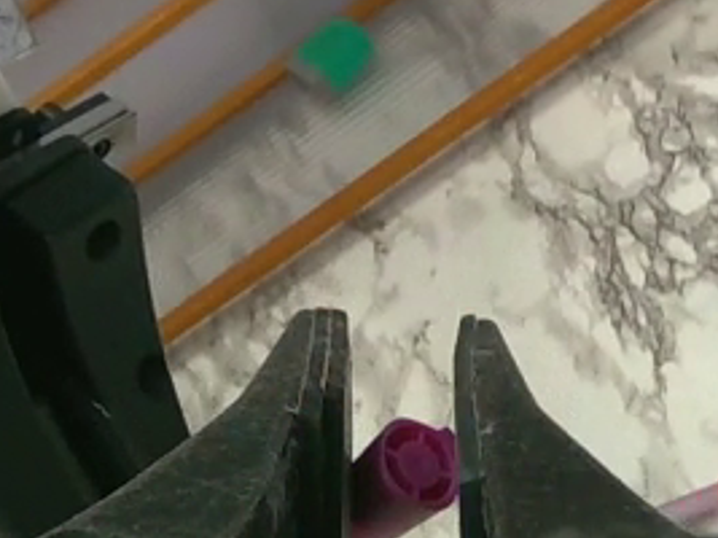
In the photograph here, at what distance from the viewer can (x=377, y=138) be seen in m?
0.622

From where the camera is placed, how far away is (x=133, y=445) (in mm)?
213

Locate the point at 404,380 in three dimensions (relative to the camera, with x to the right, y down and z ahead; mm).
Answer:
(23, 53, 506)

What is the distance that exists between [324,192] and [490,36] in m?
0.136

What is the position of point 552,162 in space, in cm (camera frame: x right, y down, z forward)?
(10.0, -5.5, 53.4)

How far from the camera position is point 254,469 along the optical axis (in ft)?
0.306

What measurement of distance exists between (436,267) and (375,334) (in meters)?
0.046

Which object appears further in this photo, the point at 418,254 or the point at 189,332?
the point at 189,332

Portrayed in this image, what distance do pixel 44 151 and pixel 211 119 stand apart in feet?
1.726

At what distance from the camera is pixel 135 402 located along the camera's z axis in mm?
214

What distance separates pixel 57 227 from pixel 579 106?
1.315 feet

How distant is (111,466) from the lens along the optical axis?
213 millimetres

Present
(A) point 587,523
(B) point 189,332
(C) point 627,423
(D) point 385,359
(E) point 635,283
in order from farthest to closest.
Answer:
(B) point 189,332 > (D) point 385,359 > (E) point 635,283 > (C) point 627,423 > (A) point 587,523

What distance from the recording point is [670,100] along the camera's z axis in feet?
1.683

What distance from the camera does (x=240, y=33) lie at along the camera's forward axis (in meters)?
0.719

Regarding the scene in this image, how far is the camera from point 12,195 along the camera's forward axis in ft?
0.620

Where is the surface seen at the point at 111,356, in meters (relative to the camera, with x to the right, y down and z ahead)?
(-0.047, 0.016, 0.207)

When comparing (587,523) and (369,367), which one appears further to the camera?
(369,367)

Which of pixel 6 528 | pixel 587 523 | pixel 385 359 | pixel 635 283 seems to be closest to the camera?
pixel 587 523

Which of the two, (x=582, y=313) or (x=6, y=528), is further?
(x=582, y=313)

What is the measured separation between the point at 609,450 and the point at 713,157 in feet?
0.493

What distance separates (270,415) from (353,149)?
529 mm

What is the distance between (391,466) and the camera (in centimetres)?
11.4
